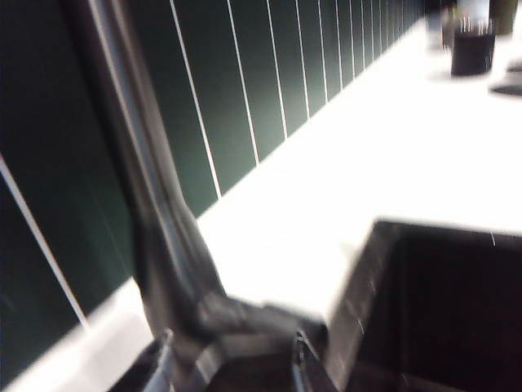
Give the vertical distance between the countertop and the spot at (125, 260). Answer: about 72 millimeters
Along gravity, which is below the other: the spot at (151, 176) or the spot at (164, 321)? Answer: the spot at (164, 321)
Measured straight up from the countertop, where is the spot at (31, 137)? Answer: about 172 millimeters
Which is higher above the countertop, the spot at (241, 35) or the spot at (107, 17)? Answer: the spot at (107, 17)
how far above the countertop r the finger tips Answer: about 143 millimeters
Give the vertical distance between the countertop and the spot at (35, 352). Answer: about 65 millimeters
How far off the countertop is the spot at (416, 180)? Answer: about 0 millimeters
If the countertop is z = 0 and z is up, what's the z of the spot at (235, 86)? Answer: about 145 millimeters
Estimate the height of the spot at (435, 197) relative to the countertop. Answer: about 0 millimeters
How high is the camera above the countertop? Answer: about 220 millimeters
